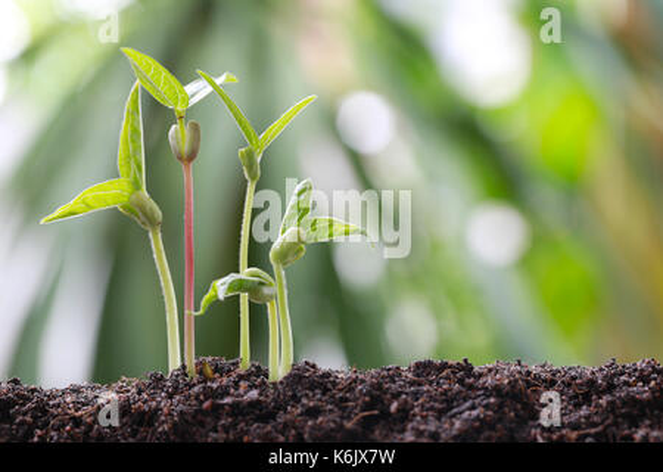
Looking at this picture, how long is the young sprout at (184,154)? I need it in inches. Approximately 3.1 inches.
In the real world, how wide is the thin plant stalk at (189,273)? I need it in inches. Approximately 0.1 inches.
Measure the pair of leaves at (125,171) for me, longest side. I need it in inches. Approximately 1.4 inches.
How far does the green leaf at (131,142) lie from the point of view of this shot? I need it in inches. Approximately 9.7 inches.
